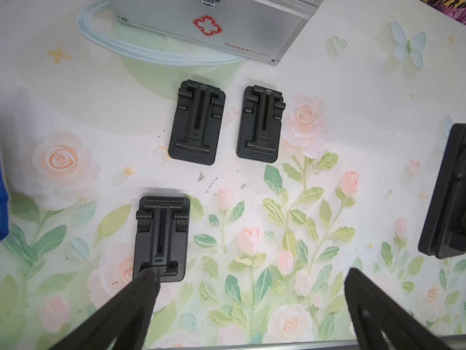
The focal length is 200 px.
What forward distance along the approach axis separates the fingertips from the small red cross emblem at (205,22)?
[a] 0.264 metres
[b] 0.153 metres
[a]
What lateral offset separates the silver first-aid case at (252,28) from the gripper's fingertips, in m?
0.001 metres to the left
What's the forward offset of the silver first-aid case at (252,28) from the fingertips along the tool axis?
[a] 0.578 metres
[b] 0.265 metres
[c] 1.263 metres
[d] 2.760 metres
[b]
I'm trying to aim at the small red cross emblem at (205,22) — tell me the sideways and up/down shift.
[a] 0.065 metres to the left, then 0.135 metres down
[b] 0.065 metres to the right, then 0.135 metres up
[c] 0.065 metres to the right, then 0.135 metres down
[d] 0.065 metres to the left, then 0.135 metres up
[d]
